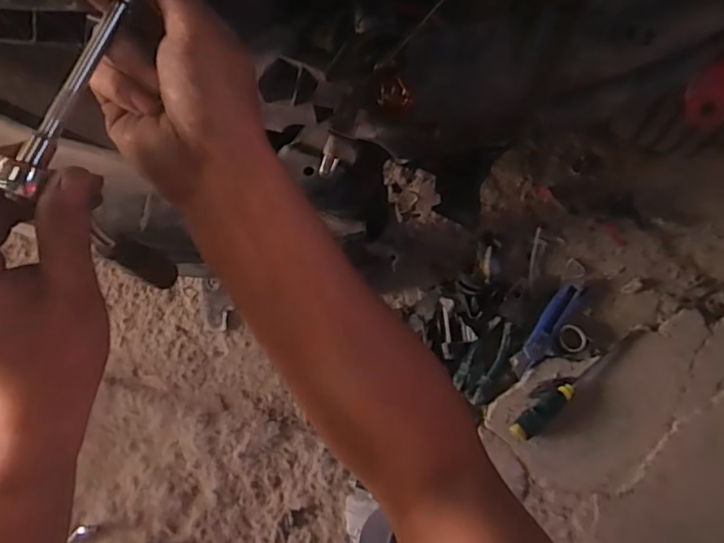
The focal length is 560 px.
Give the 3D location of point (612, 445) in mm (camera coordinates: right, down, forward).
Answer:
(331, 228, 749)

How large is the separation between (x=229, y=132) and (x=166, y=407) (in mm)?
654

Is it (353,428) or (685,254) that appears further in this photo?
(685,254)

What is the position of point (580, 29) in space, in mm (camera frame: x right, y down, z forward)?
(139, -154, 343)

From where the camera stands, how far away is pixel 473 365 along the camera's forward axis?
80.7 centimetres

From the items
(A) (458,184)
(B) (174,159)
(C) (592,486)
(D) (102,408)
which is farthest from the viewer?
(D) (102,408)

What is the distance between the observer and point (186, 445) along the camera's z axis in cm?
80.4

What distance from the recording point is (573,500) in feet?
2.388

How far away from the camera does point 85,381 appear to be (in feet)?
0.904

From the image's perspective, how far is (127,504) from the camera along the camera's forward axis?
784 mm

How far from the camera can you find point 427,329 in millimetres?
830

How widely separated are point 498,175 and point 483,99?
0.608 metres

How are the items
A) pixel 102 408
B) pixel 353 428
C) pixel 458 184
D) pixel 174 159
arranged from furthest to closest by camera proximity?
pixel 102 408 → pixel 458 184 → pixel 353 428 → pixel 174 159

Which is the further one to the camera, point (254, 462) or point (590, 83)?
point (254, 462)

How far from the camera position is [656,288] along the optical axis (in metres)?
0.832

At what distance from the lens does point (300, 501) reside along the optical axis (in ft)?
2.513

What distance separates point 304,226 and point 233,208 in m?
0.037

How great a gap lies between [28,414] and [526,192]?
2.626 feet

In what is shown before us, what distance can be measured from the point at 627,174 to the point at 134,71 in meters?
0.824

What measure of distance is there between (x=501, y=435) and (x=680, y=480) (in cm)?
23.1

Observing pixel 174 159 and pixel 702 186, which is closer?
pixel 174 159

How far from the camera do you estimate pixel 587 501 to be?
0.724 metres

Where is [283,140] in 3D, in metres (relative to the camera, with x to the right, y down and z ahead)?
(-0.060, -0.101, 0.423)
